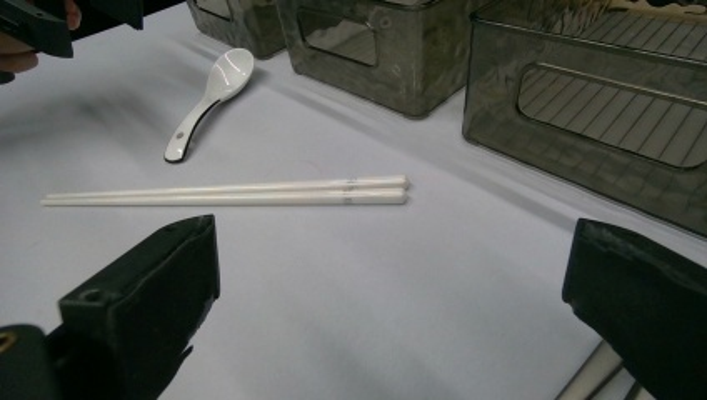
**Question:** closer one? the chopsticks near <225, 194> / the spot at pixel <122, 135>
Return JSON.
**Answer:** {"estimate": "chopsticks near <225, 194>"}

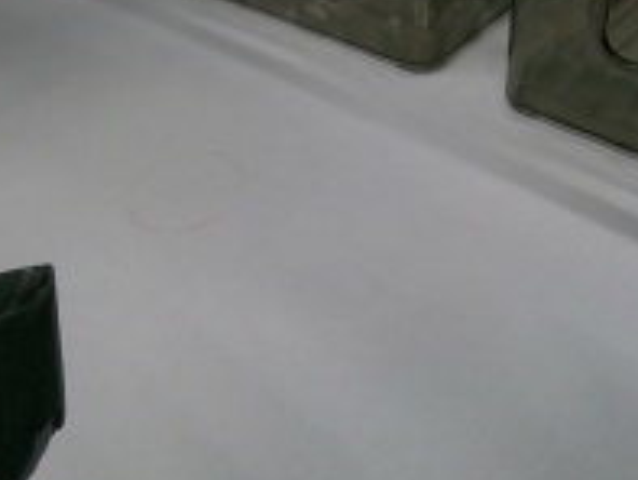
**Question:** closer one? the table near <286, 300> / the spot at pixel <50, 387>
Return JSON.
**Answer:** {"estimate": "spot at pixel <50, 387>"}

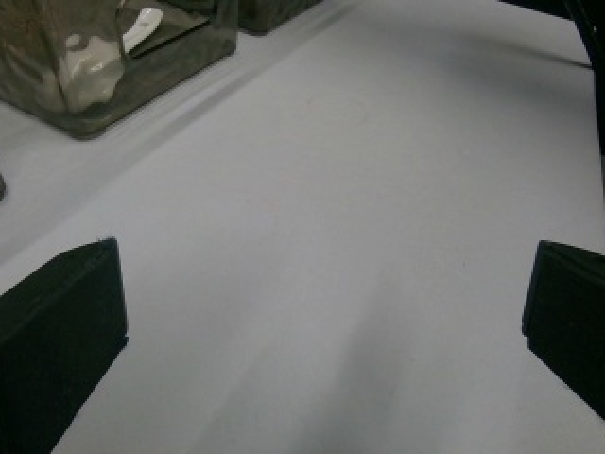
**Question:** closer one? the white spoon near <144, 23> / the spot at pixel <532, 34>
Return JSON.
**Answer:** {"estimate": "white spoon near <144, 23>"}

